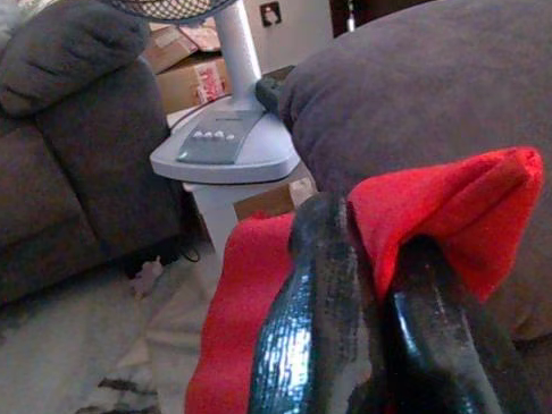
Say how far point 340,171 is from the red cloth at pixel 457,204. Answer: 23.0cm.
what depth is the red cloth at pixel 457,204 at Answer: 6.8cm.
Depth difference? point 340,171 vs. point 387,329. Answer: 23.3cm.
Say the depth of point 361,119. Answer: 28.8cm.
